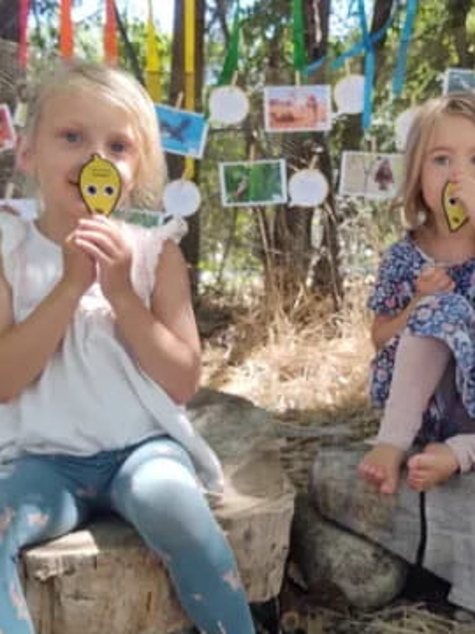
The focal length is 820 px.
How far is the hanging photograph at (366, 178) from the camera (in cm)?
308.0
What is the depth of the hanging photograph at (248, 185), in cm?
313.7
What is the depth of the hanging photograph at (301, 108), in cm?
300.6
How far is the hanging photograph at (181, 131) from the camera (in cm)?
292.6
